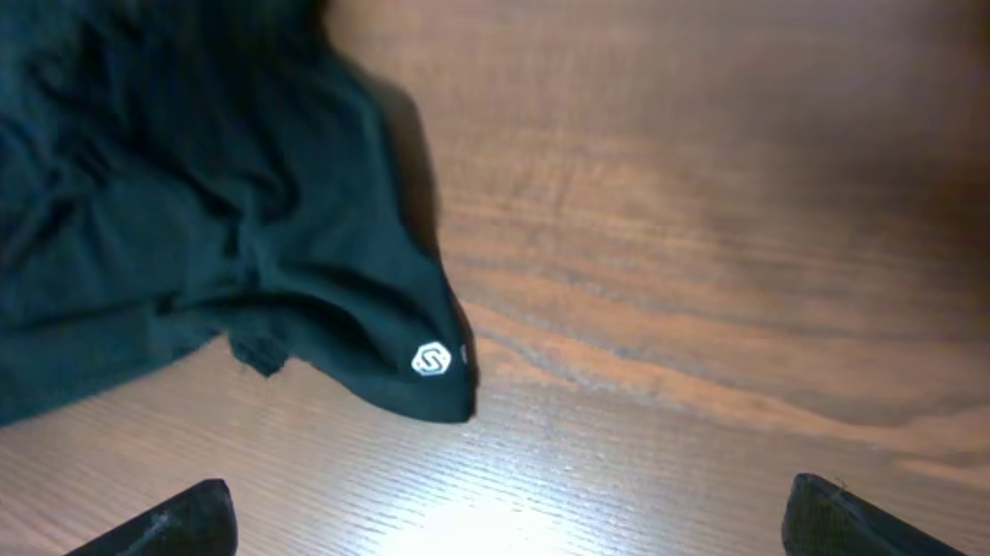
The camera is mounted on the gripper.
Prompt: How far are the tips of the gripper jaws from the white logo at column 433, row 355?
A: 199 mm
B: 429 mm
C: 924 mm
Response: A

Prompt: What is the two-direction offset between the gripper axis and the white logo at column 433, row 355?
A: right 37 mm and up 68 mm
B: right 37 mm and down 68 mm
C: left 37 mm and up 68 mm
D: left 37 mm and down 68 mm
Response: D

